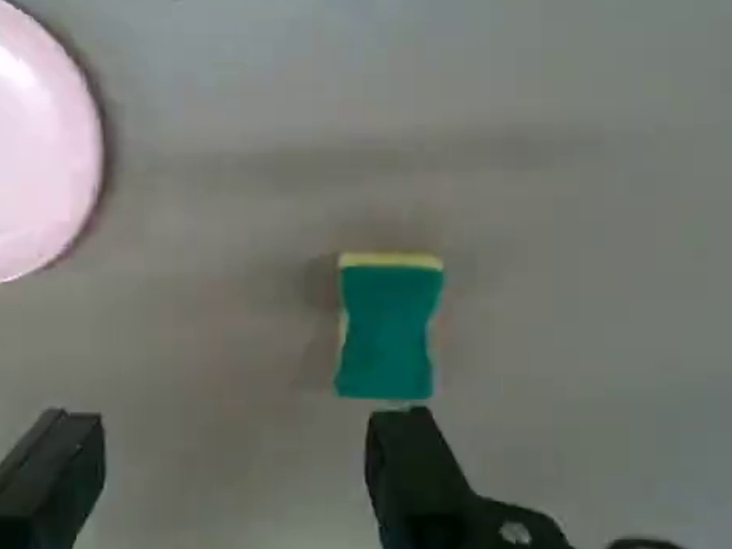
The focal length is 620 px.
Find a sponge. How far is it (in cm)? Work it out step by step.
Location: (392, 292)
Edge pixels: (387, 398), (392, 255)
Size in pixels = √((392 - 387)² + (398 - 255)²) = 143 px
True size ≈ 10.1 cm
Distance from the camera = focal length × true size / size in pixels = 620 × 10.1 / 143 = 43.8 cm
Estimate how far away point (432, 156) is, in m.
0.410
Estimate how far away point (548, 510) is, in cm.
48.1
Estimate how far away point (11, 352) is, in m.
0.461
